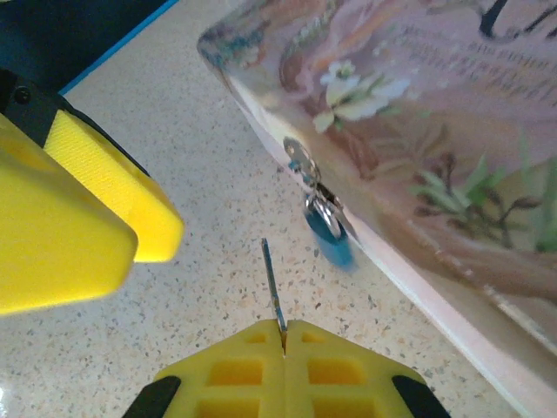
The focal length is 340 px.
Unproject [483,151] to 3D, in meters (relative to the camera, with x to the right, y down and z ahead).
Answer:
(0.050, -0.015, 0.083)

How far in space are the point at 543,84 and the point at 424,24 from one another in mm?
49

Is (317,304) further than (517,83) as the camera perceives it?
Yes

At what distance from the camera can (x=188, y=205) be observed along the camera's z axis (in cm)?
25.3

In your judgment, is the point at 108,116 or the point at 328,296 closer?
the point at 328,296

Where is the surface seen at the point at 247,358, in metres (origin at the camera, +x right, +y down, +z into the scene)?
(-0.007, 0.031, 0.072)

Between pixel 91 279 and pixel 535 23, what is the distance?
135 millimetres

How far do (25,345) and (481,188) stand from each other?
0.986ft

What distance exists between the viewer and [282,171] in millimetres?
232

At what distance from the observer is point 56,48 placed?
0.555 m

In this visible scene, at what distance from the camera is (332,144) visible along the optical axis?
0.106 metres

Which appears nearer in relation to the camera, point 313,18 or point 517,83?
point 517,83

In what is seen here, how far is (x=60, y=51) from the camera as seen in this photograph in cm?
56.1

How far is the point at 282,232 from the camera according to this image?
0.666 ft

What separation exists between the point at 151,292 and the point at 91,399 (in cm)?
6.7

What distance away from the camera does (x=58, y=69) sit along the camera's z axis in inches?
22.47

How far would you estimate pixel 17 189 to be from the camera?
5.9 cm

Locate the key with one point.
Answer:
(271,275)

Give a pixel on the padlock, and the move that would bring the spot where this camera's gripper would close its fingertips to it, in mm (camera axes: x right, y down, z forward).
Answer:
[329,232], offset (20, -26, 51)
